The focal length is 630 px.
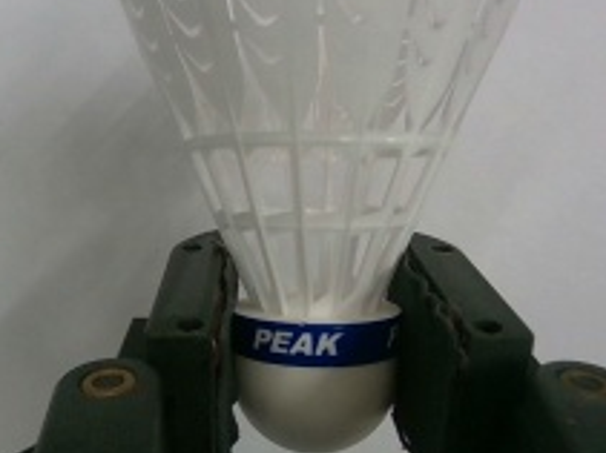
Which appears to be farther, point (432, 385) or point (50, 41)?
point (50, 41)

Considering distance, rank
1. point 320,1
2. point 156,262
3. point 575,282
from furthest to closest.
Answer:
point 575,282 > point 156,262 > point 320,1

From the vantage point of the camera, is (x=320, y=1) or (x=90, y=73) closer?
(x=320, y=1)

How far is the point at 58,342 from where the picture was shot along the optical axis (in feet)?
0.50

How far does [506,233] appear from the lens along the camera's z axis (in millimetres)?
182

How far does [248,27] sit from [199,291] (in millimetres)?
35

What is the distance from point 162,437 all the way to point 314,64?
0.143 ft

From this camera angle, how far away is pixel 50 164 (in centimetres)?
15.7

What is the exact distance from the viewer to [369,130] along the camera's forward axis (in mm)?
72

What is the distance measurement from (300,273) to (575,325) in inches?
5.26

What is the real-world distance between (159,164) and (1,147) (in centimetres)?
4.0

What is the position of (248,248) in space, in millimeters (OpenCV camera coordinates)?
(-7, 3, 79)

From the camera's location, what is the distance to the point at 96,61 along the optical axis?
0.534 feet

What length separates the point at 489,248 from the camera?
180 mm

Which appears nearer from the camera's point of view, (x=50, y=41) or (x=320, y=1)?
(x=320, y=1)

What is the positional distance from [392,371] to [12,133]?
0.394 feet

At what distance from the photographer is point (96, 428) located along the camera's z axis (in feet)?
0.20

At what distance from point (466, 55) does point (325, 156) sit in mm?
20

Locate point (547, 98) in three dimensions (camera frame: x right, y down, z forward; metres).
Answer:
(0.070, -0.037, 0.190)

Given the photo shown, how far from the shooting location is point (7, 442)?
0.476 feet

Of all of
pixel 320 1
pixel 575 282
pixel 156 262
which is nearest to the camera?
pixel 320 1

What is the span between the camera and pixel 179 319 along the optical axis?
0.08m

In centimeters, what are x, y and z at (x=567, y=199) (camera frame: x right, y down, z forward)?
(7.6, -0.8, 18.7)
